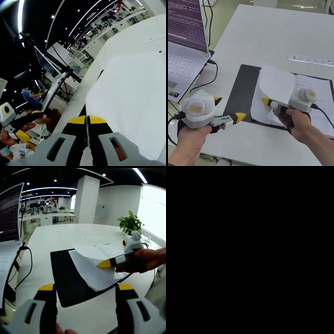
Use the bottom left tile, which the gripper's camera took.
Guess how far the spot at (100,300) is from the lens.
Answer: The distance from the camera to the spot at (100,300) is 0.7 feet.
Checking: how far is the spot at (37,198) from the potted plant at (130,222)?
Answer: Taking depth into account, the spot at (37,198) and the potted plant at (130,222) are 24.6 feet apart.
Estimate how far from the lens the potted plant at (130,222) is.
Answer: As far as I can tell, the potted plant at (130,222) is 2.6 feet from the camera.
